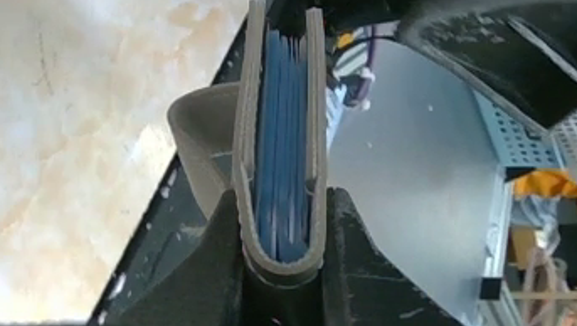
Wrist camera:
Query: between the spot at pixel column 540, row 239 and the spot at pixel column 470, row 147 which is further from camera
Use a full sentence.
Result: Between the spot at pixel column 470, row 147 and the spot at pixel column 540, row 239, the one that lies farther from the camera is the spot at pixel column 540, row 239.
Query: Which is the closer of the two, the spot at pixel column 234, row 308 or the spot at pixel column 555, row 321? Use a full sentence.
Result: Between the spot at pixel column 234, row 308 and the spot at pixel column 555, row 321, the lens is nearest to the spot at pixel column 234, row 308.
Query: Tell me the distance from the viewpoint to the spot at pixel column 52, row 147. No need to be exact. Use a full sentence.
Result: The spot at pixel column 52, row 147 lies at roughly 13 in from the camera.
Query: What depth would a depth sensor at the camera report for the spot at pixel column 31, row 177? No need to be exact. Use a full sentence.
Result: The spot at pixel column 31, row 177 lies at roughly 13 in from the camera.
Query: How far from the camera would you say the spot at pixel column 27, row 51 is? No need to be exact. Use a full sentence.
Result: The z-distance from the camera to the spot at pixel column 27, row 51 is 13 in.
